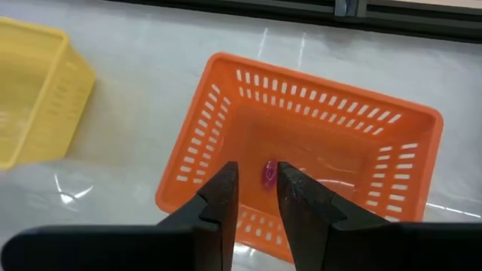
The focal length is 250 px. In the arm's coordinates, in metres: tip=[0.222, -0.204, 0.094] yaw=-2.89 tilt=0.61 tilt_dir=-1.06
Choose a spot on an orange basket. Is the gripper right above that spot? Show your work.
Orange basket: at (355, 135)
Where the gripper would land: (271, 183)
Gap right in the picture ≈ 0.070 m
Gap up in the picture ≈ 0.039 m
Picture right, in the arm's axes = (cos(yaw), sin(yaw)) = (cos(-2.89), sin(-2.89)) = (-0.969, -0.249)
Picture up, in the arm's axes = (-sin(yaw), cos(yaw)) = (0.249, -0.969)
Move = gap right × picture right + gap up × picture up = 0.070 × (-0.969, -0.249) + 0.039 × (0.249, -0.969) = (-0.058, -0.055) m
Target = tip + move = (0.222, -0.204) + (-0.058, -0.055) = (0.164, -0.259) m
Distance to move = √((-0.058)² + (-0.055)²) = 0.080 m
Lined up (within 0.02 m)? 0.080 ≥ 0.02, so no
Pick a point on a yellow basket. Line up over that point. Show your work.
Yellow basket: at (44, 128)
Where the gripper would land: (271, 183)
Gap right in the picture ≈ -0.175 m
Gap up in the picture ≈ 0.041 m
Picture right, in the arm's axes = (cos(yaw), sin(yaw)) = (cos(-2.89), sin(-2.89)) = (-0.969, -0.249)
Picture up, in the arm's axes = (-sin(yaw), cos(yaw)) = (0.249, -0.969)
Move = gap right × picture right + gap up × picture up = -0.175 × (-0.969, -0.249) + 0.041 × (0.249, -0.969) = (0.180, 0.004) m
Target = tip + move = (0.222, -0.204) + (0.180, 0.004) = (0.402, -0.200) m
Distance to move = √(0.180² + 0.004²) = 0.180 m
Lined up to begin with (within 0.02 m)? 0.180 ≥ 0.02, so no
